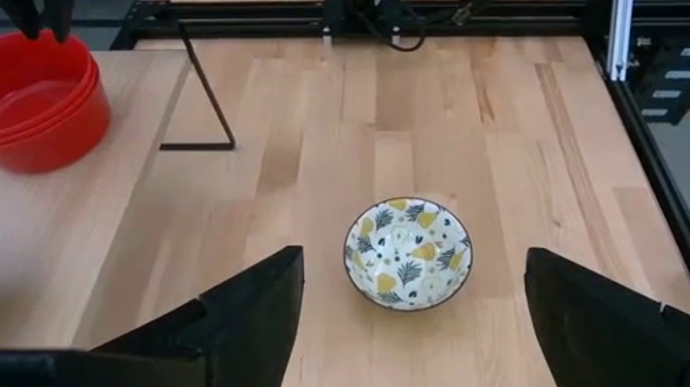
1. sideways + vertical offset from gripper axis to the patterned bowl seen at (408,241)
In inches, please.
Right: 0.9 inches; down: 6.0 inches.
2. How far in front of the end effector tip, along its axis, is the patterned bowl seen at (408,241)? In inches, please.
12.8 inches.
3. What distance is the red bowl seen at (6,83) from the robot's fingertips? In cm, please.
43.6 centimeters.
